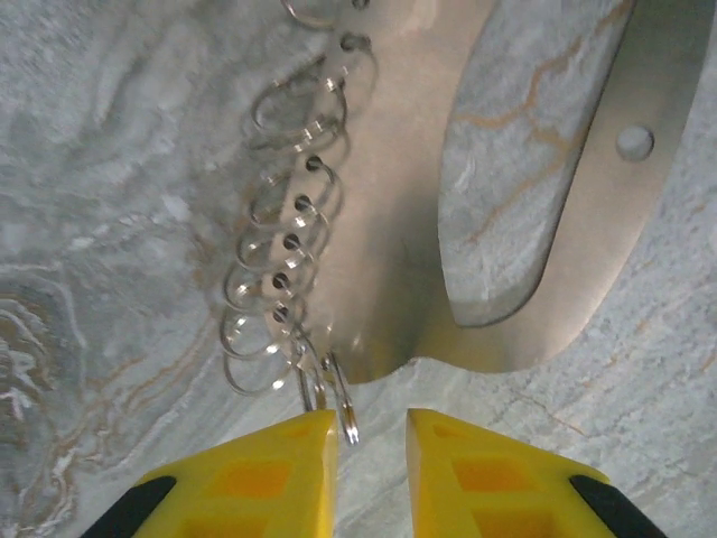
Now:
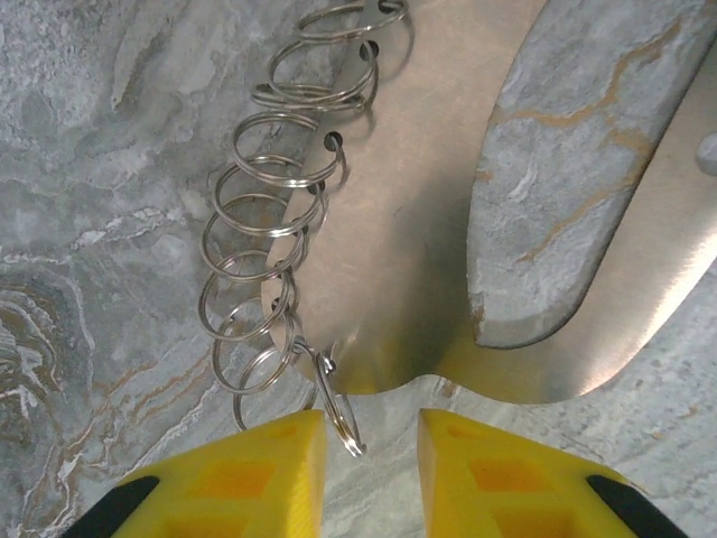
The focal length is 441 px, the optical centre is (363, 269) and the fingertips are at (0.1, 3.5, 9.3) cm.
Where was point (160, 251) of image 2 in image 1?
[147, 253]
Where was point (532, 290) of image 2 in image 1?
[477, 267]
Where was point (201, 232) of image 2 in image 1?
[184, 233]
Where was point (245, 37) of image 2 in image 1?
[218, 59]
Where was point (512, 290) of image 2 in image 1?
[461, 268]
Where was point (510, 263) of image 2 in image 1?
[457, 245]
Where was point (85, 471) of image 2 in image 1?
[80, 464]
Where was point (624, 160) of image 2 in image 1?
[545, 154]
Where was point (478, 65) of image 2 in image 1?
[431, 88]
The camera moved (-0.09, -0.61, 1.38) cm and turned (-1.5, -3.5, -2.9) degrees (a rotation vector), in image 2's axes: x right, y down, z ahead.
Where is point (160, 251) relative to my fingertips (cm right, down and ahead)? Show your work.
Same point in image 1: (147, 253)
Lens distortion: small
Corrected for the turn = (147, 253) rotated by (1.5, 3.5, 2.9) degrees = (180, 232)
Disparity in x = 180 - 160 = 20 px
Pixels from centre = 180 - 363 = -183 px
Depth = (focal length * move right - pixels from centre * move ahead) / disparity = (441 * (-0.09) - (-183) * 1.38) / 20 = (-39.69 - (-252.54)) / 20 = 212.85 / 20 = 10.6 cm
Right of the camera = (x - centre x) * depth / focal length = (160 - 363) * 10.6 / 441 = -4.9 cm
Down from the camera = (y - centre y) * depth / focal length = (251 - 269) * 10.6 / 441 = -0.4 cm
From the fingertips = (right, down, depth) - fingertips = (-4.9, -0.4, 10.6) - (0.1, 3.5, 9.3) = (-5.0, -3.9, 1.3) cm
Would the fingertips close on that exact spot? no
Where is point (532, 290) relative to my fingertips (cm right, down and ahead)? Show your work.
Same point in image 1: (477, 267)
Lens distortion: small
Corrected for the turn = (477, 267) rotated by (1.5, 3.5, 2.9) degrees = (507, 262)
Disparity in y = 262 - 290 = -28 px
Pixels from centre = 262 - 269 = -7 px
Depth = (focal length * move down - pixels from centre * move ahead) / disparity = (441 * (-0.61) - (-7) * 1.38) / (-28) = (-269.01 - (-9.66)) / (-28) = -259.35 / (-28) = 9.3 cm
Right of the camera = (x - centre x) * depth / focal length = (532 - 363) * 9.3 / 441 = 3.6 cm
Down from the camera = (y - centre y) * depth / focal length = (290 - 269) * 9.3 / 441 = 0.4 cm
From the fingertips = (right, down, depth) - fingertips = (3.6, 0.4, 9.3) - (0.1, 3.5, 9.3) = (3.5, -3.1, 0.0) cm
Would the fingertips close on that exact spot? no
